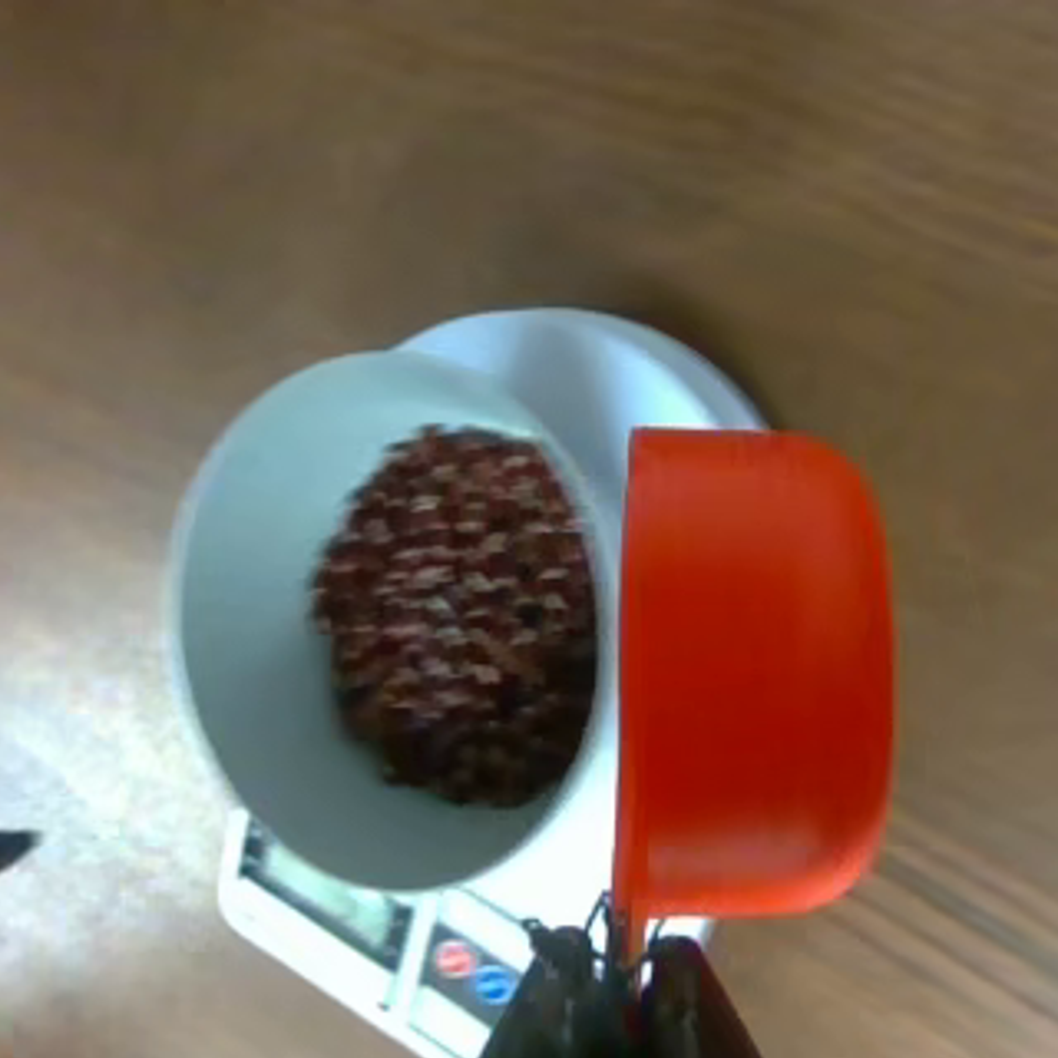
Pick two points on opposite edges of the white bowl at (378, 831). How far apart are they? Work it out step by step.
Actual size ≈ 12.0 cm
Edge pixels: (395, 355), (395, 891)
Size in pixels = 891 − 355 = 536 px
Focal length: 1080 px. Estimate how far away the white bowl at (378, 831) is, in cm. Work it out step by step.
Distance from the camera = focal length × actual size / size in pixels = 1080 × 12.0 / 536 = 24.2 cm
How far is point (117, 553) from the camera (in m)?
0.386
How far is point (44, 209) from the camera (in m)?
0.393
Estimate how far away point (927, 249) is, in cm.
26.7
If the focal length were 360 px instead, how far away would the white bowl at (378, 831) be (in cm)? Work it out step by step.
Distance from the camera = focal length × actual size / size in pixels = 360 × 12.0 / 536 = 8.1 cm
